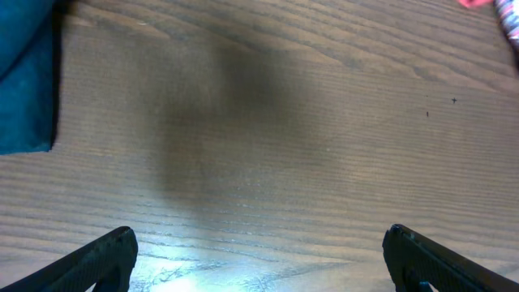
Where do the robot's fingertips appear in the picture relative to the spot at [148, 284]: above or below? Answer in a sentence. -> The robot's fingertips appear above the spot at [148, 284] in the picture.
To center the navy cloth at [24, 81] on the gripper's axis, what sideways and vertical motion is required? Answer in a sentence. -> It's 154 millimeters left and 36 millimeters up.
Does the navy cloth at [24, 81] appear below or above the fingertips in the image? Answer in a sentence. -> In the image, the navy cloth at [24, 81] is above the fingertips.
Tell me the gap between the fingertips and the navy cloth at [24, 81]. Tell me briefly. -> Close to 187 millimeters.
